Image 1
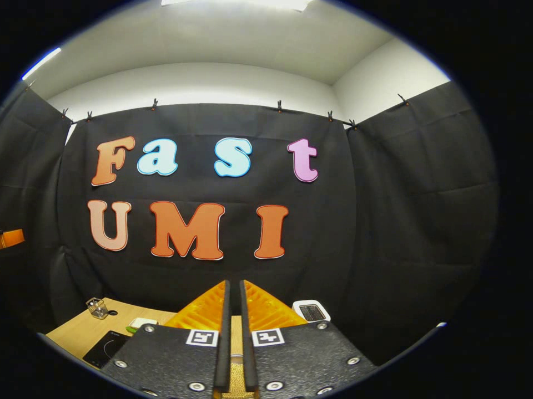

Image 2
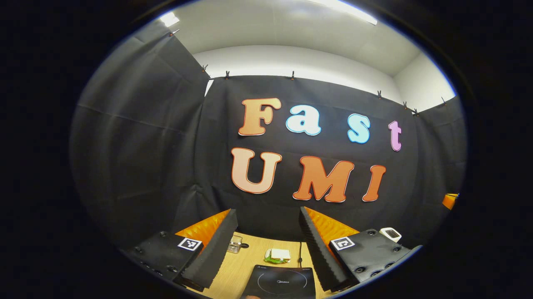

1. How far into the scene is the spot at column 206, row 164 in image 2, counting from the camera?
881 mm.
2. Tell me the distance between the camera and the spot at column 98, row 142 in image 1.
568 mm.
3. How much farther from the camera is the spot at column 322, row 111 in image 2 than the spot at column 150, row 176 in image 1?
158 mm.
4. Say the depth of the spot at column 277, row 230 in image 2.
758 mm.
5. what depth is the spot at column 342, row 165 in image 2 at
712 mm.
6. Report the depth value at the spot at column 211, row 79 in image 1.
1011 mm.
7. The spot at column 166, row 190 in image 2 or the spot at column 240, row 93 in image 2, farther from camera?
The spot at column 240, row 93 in image 2.
